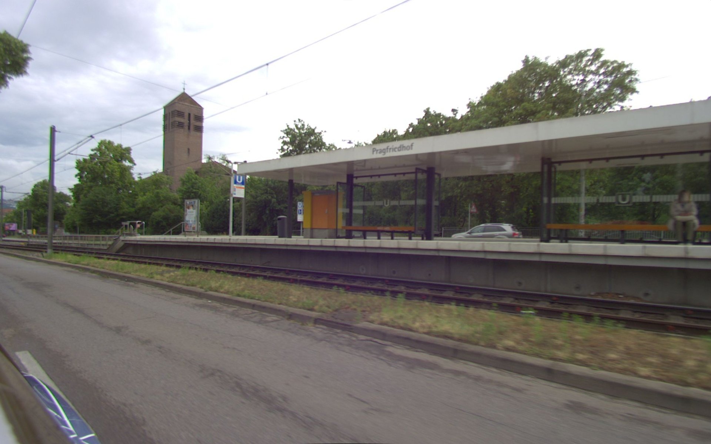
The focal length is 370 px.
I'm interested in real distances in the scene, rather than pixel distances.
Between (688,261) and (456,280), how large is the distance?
15.3 ft

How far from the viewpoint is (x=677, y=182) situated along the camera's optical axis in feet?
128

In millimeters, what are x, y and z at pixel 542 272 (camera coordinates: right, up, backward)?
(4455, -1157, -8541)

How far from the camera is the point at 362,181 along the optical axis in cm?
1689

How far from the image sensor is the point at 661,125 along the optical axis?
6.99 metres

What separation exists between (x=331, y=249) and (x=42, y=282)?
28.2ft

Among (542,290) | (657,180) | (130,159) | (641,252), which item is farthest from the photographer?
(130,159)

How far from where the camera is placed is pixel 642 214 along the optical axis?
1639 inches

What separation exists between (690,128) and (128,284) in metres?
13.8

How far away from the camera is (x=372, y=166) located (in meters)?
12.5

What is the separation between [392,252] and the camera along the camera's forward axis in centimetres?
1042

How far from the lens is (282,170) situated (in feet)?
45.5

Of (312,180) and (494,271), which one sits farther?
(312,180)

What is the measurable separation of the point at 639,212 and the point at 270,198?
139ft

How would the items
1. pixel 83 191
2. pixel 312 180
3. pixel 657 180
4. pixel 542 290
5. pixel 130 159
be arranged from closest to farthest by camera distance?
pixel 542 290 < pixel 312 180 < pixel 657 180 < pixel 83 191 < pixel 130 159

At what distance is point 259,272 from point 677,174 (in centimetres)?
4659

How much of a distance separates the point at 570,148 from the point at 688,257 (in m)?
4.46

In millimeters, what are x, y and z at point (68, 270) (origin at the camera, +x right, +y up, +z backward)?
(-11290, -1939, -14802)

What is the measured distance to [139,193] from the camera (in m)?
71.1

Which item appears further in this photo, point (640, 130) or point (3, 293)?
point (3, 293)

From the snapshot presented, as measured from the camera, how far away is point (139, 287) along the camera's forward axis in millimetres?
9950

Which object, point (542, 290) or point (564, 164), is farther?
point (564, 164)

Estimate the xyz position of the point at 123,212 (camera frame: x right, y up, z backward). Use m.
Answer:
(-40.09, 1.33, -65.44)
